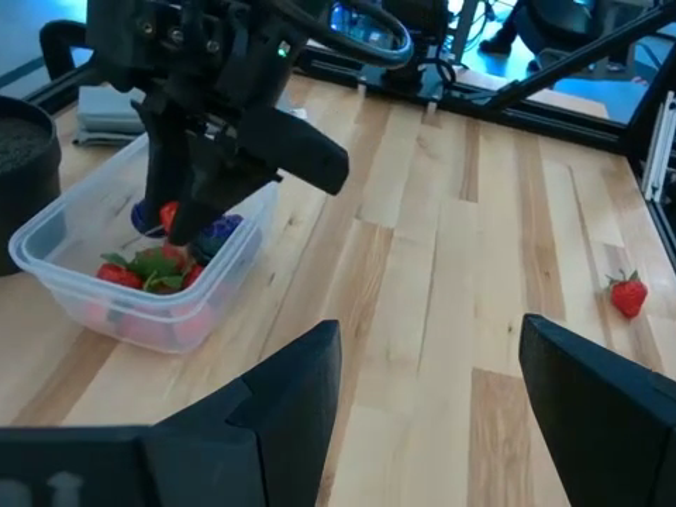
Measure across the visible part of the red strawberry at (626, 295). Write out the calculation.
Actual size ≈ 3.4 cm
Edge pixels: (613, 304), (643, 284)
Size in the image = √((643 − 613)² + (304 − 284)²) = 36 px
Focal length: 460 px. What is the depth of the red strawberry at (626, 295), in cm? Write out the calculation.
Distance = focal length × actual size ÷ size in the image = 460 × 3.4 ÷ 36 = 43.4 cm
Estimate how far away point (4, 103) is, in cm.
35.2
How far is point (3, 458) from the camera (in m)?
0.04
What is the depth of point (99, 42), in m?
0.23
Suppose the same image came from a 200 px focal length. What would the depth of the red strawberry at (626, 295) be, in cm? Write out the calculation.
Distance = focal length × actual size ÷ size in the image = 200 × 3.4 ÷ 36 = 18.9 cm
